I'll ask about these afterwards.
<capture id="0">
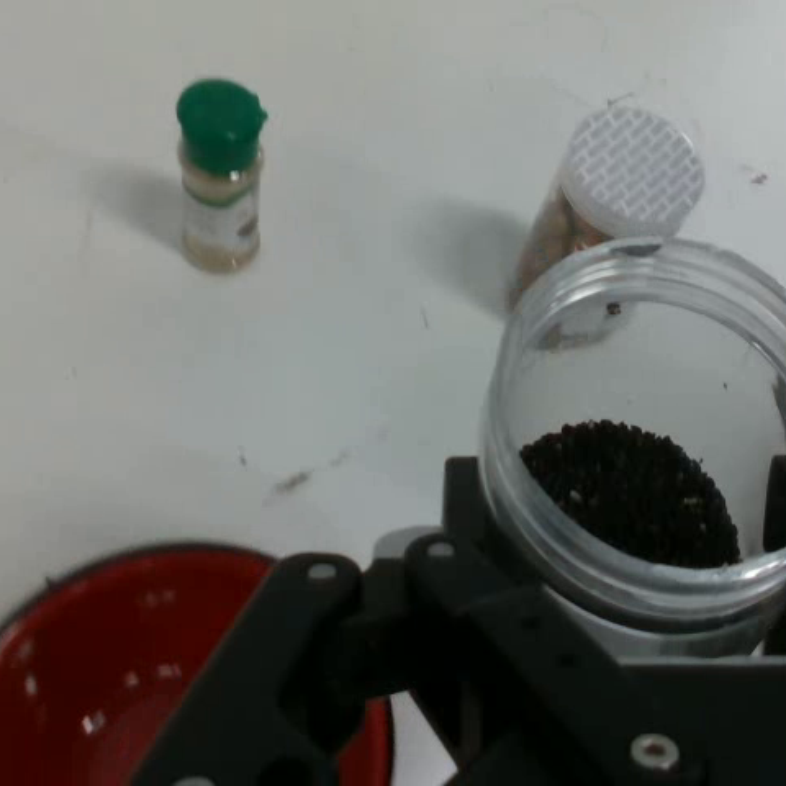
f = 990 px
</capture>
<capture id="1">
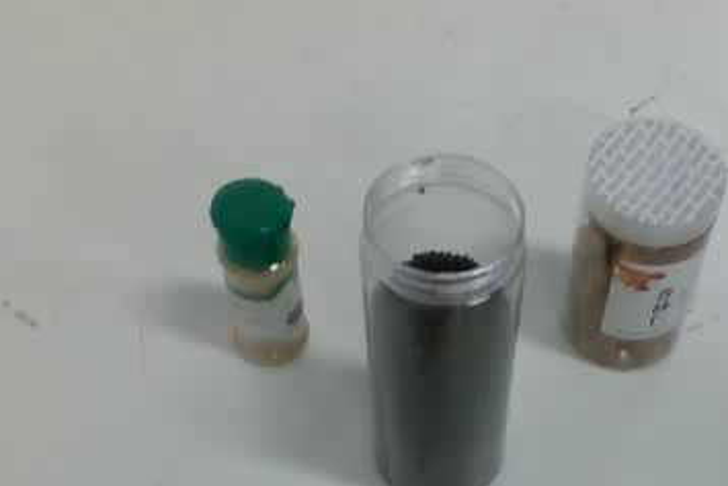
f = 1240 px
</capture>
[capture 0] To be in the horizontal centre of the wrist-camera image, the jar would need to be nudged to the right.
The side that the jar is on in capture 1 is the right.
